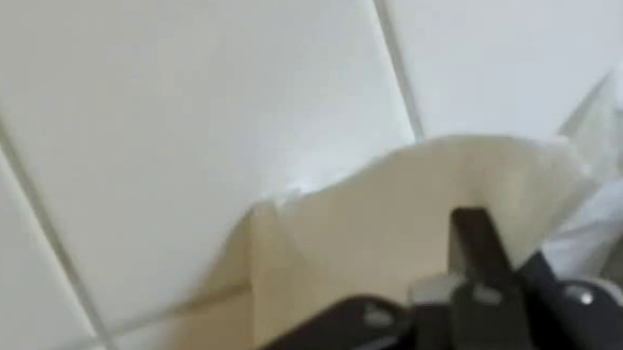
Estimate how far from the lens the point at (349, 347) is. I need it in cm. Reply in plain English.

The point at (349, 347) sits 11 cm from the camera.

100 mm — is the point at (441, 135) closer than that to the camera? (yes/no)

No.

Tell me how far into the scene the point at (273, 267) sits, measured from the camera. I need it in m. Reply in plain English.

The camera sees the point at (273, 267) at a depth of 0.23 m.

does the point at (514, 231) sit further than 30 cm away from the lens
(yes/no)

No.

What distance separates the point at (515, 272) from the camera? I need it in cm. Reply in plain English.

The range from the camera to the point at (515, 272) is 14 cm.

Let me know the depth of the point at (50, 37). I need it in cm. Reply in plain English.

In this image, the depth of the point at (50, 37) is roughly 21 cm.

